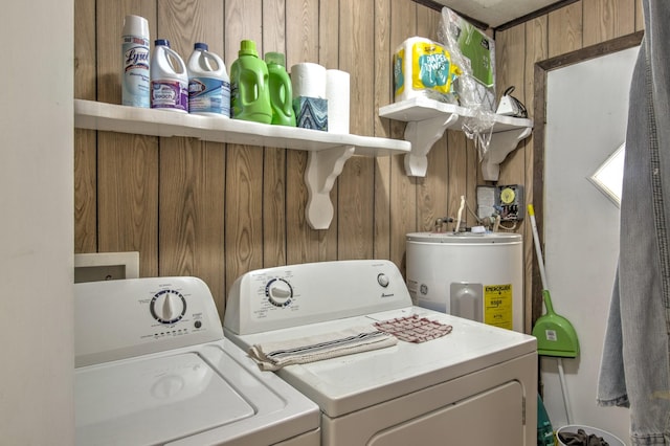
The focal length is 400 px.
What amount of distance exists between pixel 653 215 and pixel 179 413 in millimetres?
961

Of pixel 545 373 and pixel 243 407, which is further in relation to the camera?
pixel 545 373

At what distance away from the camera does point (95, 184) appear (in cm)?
123

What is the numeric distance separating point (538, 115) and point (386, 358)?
1.73 meters

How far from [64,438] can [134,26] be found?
3.56ft

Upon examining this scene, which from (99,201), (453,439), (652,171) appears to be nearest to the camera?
(652,171)

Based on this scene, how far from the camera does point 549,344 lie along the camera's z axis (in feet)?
6.82

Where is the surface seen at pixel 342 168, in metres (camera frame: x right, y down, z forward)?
(0.03, -0.22, 1.61)

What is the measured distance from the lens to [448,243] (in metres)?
1.67

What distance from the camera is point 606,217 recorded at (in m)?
1.93

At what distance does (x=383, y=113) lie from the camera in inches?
71.9

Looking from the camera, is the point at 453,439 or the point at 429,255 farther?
the point at 429,255

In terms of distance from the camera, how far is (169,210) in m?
1.35

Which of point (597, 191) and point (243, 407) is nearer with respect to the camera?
point (243, 407)

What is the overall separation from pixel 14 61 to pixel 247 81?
98 centimetres

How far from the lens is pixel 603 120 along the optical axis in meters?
1.94

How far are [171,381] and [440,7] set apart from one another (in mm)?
2075

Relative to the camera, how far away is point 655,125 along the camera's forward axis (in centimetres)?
73

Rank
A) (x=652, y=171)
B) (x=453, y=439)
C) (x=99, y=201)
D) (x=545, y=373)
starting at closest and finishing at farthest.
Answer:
(x=652, y=171), (x=453, y=439), (x=99, y=201), (x=545, y=373)

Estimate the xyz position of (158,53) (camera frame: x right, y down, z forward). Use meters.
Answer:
(-0.51, -0.49, 1.18)

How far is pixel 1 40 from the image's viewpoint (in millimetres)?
365

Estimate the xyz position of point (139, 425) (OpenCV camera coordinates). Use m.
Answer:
(-0.36, 0.37, 0.75)

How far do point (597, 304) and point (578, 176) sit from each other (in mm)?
631
